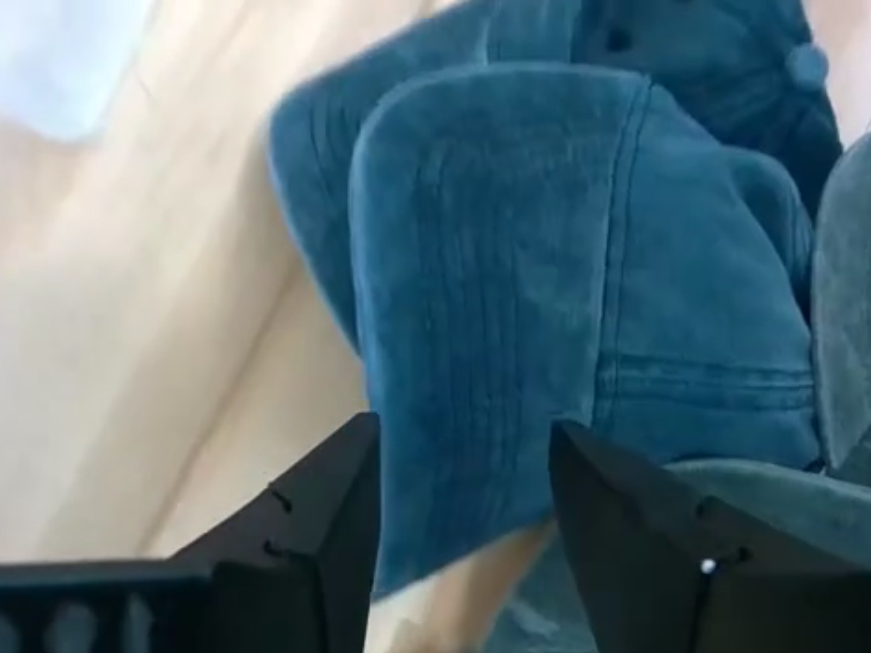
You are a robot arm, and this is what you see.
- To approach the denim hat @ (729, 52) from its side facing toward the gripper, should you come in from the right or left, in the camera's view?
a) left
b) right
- a
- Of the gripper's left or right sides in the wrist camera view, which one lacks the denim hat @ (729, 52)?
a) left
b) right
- a
